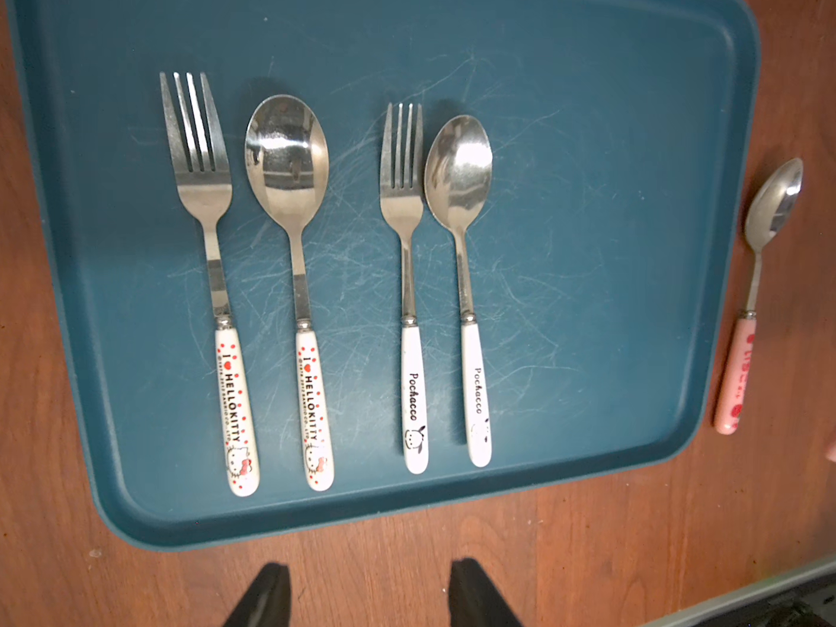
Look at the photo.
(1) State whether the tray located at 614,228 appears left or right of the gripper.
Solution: right
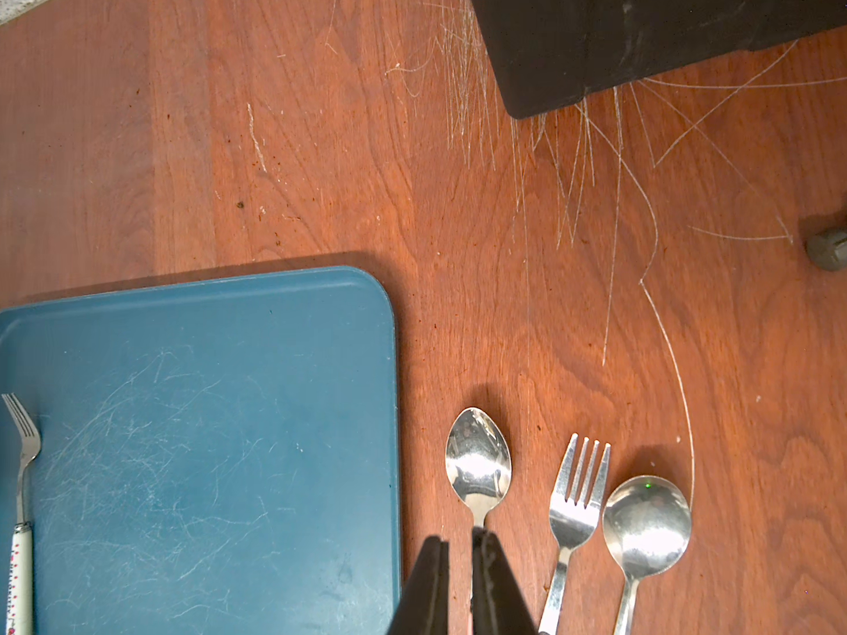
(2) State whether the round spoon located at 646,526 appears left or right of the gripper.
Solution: right
